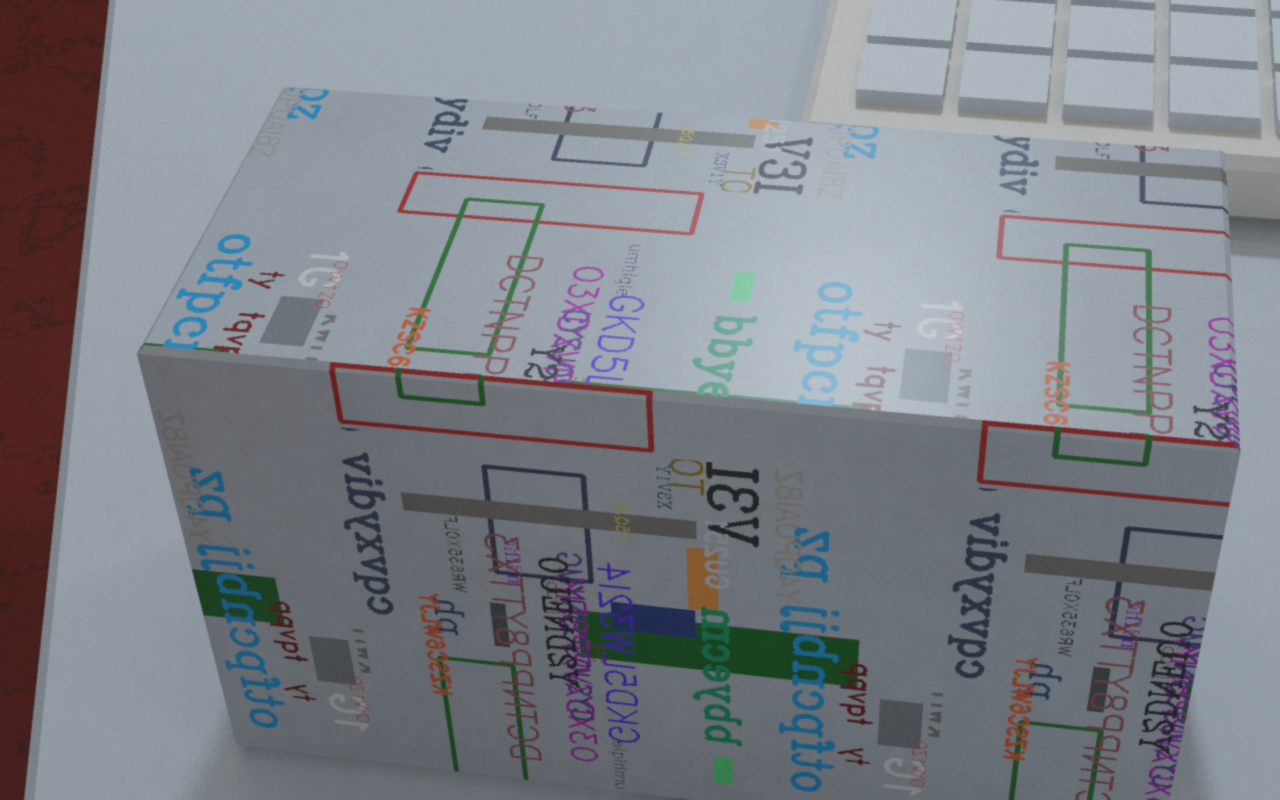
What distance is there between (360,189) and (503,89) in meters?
0.157

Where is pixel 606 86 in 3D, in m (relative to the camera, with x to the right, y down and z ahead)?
(-0.007, -0.063, 0.426)

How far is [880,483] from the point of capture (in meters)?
0.244

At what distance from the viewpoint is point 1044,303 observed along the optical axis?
0.251 meters

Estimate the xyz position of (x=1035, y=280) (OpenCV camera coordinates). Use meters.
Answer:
(0.048, -0.014, 0.255)

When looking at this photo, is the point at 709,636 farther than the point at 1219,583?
No

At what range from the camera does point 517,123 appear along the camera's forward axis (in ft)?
0.932

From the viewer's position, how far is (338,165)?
0.913 ft

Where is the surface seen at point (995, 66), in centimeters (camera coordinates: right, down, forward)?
(6.7, -6.3, 39.5)

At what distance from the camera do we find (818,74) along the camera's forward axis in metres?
0.402

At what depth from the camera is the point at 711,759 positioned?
0.283 meters

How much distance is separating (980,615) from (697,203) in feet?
0.206

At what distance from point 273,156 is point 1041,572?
11.4 cm

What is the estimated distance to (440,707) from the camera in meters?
0.286

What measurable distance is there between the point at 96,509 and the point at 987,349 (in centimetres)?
16.0

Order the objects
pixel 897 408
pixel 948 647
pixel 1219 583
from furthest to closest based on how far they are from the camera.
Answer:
pixel 1219 583
pixel 948 647
pixel 897 408

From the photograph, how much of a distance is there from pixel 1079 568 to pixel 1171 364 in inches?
1.03

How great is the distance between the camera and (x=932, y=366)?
0.798 ft

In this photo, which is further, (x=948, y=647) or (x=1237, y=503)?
(x=1237, y=503)

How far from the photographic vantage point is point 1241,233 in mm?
382

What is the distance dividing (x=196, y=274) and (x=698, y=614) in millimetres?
76

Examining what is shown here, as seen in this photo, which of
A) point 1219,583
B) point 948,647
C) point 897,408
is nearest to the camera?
point 897,408

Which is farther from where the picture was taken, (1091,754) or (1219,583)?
(1219,583)
